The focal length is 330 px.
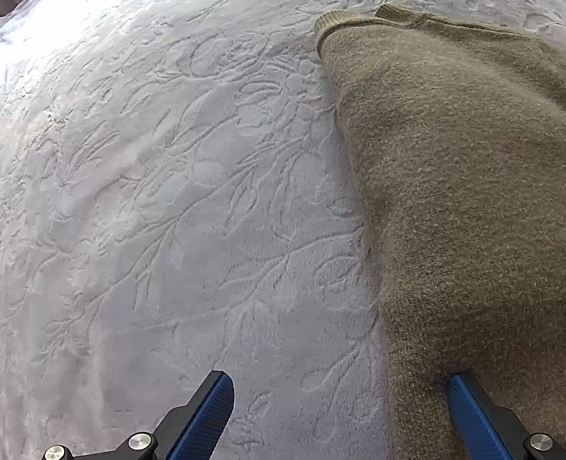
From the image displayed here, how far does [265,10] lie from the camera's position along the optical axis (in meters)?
0.237

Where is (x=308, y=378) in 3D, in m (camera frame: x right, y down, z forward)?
(0.011, 0.071, 0.146)

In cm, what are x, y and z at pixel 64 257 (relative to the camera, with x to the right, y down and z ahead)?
(-17.9, 1.3, 22.2)

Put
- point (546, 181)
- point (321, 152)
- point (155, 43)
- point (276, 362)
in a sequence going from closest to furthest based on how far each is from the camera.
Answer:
point (546, 181), point (276, 362), point (321, 152), point (155, 43)

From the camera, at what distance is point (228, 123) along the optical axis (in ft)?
0.683

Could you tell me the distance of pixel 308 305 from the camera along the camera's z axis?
15.8cm

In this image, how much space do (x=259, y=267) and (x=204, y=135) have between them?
0.101 m

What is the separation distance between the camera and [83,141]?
25.8 cm

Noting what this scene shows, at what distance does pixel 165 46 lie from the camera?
26.2 centimetres

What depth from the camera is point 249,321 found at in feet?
0.537

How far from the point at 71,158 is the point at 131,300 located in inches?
6.61

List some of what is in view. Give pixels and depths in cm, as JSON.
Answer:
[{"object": "folded brown sweater", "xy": [507, 222], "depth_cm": 9.9}]

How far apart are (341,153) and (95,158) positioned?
0.678ft

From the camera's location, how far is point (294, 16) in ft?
0.745

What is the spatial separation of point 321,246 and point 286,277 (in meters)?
0.024

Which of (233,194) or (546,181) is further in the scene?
(233,194)

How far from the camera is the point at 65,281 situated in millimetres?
215

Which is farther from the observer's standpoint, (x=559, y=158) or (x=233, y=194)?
(x=233, y=194)
